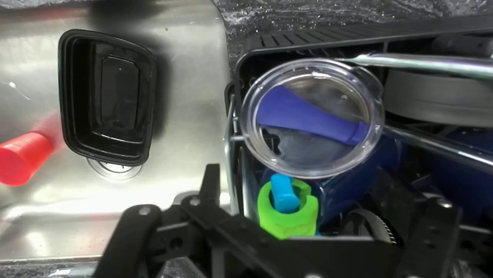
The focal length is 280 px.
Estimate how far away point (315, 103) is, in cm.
18.9
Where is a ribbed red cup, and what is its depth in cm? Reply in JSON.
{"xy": [23, 158], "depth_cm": 48.7}
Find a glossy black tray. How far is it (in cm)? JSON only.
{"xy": [119, 96], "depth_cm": 51.6}
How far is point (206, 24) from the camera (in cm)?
44.7
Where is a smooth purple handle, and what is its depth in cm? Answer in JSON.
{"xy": [308, 117], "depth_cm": 18.3}
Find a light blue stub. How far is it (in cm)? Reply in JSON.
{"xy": [284, 195], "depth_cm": 16.1}
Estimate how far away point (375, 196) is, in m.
0.158
